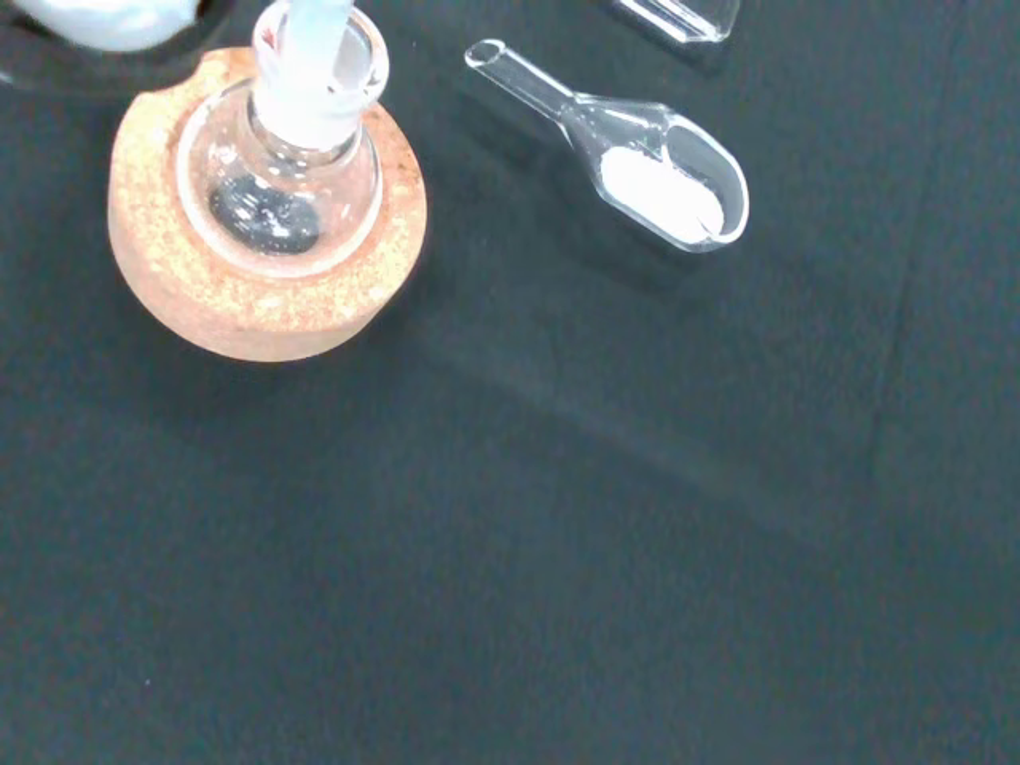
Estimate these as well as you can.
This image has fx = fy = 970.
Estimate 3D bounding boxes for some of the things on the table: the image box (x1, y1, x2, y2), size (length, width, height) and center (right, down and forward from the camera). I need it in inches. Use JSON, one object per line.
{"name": "glass weighing funnel", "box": [465, 40, 749, 253], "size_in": [4.1, 1.2, 0.9], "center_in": [1.3, -3.1, 12.6]}

